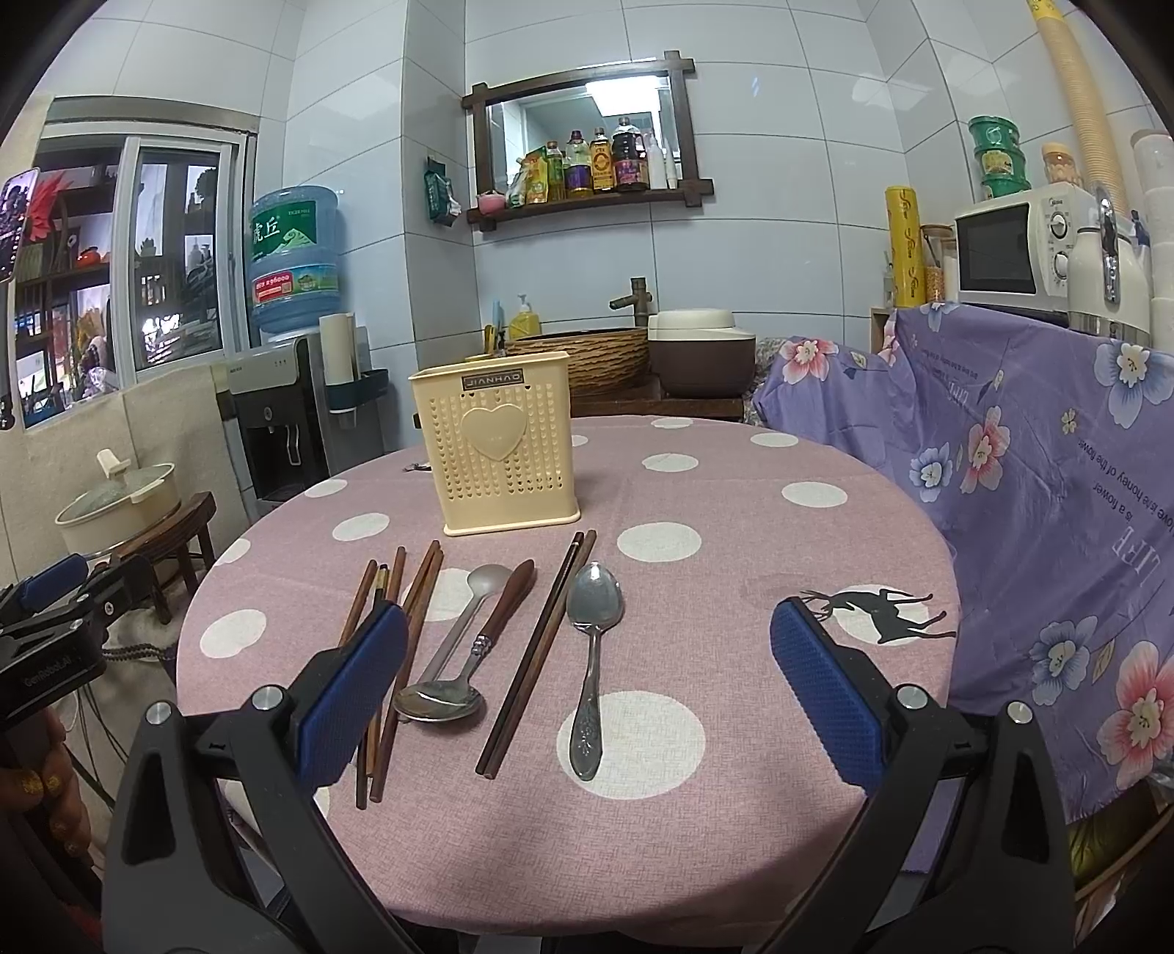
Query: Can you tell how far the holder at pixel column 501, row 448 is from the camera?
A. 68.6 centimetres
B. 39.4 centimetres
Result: B.
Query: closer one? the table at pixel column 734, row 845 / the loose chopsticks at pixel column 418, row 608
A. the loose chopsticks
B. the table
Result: B.
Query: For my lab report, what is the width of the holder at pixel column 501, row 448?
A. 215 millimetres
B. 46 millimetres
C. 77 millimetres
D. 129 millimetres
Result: D.
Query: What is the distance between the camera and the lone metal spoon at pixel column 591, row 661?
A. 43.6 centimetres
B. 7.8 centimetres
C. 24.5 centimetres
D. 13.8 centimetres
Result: C.
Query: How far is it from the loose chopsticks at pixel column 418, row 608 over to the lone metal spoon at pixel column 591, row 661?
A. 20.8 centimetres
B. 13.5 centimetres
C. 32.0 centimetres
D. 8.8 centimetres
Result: B.
